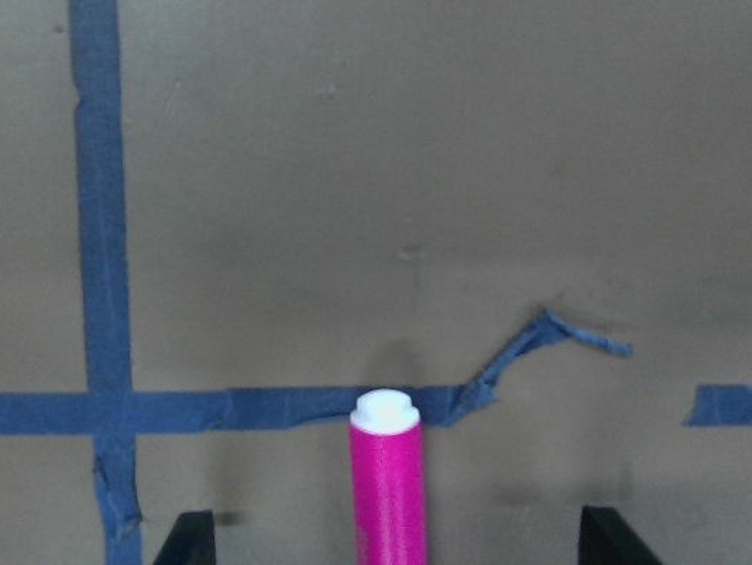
In the end effector frame, what up/down move lines me up with the pen at column 387, row 521?
=> Up 0.4 inches
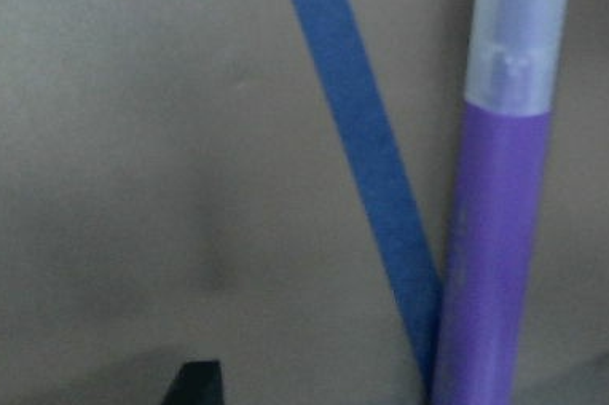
In the end effector frame, what up/down move lines me up with the pen at column 495, row 259?
=> Up 1.2 inches
